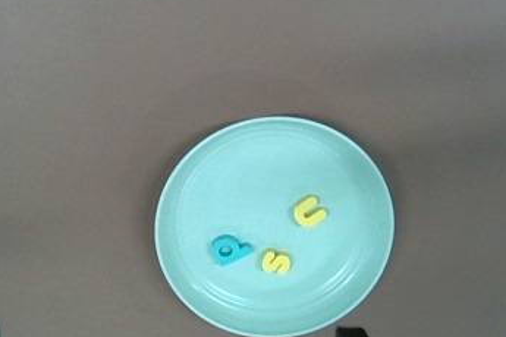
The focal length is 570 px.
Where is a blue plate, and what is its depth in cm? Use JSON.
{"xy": [238, 185], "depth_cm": 48.0}
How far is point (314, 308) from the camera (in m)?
0.497
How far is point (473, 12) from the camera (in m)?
0.448
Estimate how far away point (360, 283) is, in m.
0.484
